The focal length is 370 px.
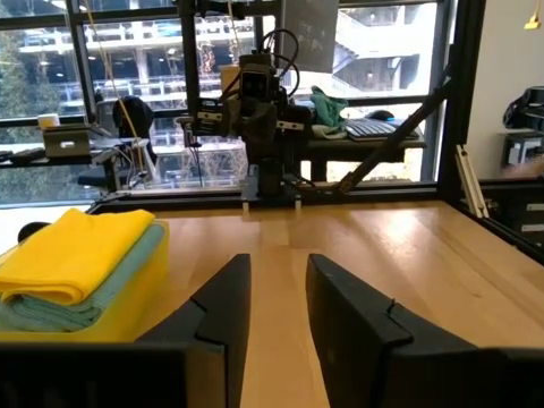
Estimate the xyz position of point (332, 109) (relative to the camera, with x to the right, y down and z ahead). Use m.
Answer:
(0.194, -0.306, 1.209)

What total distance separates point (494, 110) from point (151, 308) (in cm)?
307.7

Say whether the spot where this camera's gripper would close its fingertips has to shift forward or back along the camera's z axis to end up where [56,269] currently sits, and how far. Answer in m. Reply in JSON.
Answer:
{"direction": "forward", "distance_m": 0.201}

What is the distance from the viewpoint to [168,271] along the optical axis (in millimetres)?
506

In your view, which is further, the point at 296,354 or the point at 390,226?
the point at 390,226

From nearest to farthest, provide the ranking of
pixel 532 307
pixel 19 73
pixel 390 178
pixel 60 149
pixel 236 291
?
1. pixel 236 291
2. pixel 532 307
3. pixel 390 178
4. pixel 60 149
5. pixel 19 73

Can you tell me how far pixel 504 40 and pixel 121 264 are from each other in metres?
3.101

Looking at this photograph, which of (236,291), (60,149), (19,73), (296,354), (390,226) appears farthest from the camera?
(19,73)

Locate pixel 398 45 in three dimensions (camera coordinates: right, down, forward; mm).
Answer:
(1081, -1362, 3243)

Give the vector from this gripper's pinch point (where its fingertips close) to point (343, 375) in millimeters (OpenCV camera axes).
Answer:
(13, 15, -34)

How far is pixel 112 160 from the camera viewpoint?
7.374 feet

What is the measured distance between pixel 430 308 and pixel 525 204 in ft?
1.635

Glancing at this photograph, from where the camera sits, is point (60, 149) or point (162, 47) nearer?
point (60, 149)

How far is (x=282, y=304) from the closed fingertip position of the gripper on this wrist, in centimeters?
33.2

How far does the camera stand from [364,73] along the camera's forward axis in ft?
10.806

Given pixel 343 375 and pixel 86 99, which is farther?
pixel 86 99

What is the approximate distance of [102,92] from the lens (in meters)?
3.209

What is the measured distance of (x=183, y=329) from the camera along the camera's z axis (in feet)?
0.197

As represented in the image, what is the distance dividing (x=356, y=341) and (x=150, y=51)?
3503 millimetres

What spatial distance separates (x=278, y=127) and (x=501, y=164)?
2967 mm

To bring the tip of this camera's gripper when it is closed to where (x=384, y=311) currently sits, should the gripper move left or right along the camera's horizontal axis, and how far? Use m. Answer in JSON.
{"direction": "right", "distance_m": 0.019}

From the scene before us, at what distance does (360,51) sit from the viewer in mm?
3242

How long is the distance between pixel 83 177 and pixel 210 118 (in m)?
2.757

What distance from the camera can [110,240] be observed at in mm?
363

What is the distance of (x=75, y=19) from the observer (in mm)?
3017

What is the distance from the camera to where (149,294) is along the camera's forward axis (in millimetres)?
418

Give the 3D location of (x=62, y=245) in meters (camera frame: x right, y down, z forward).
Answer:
(-0.206, 0.041, 0.346)
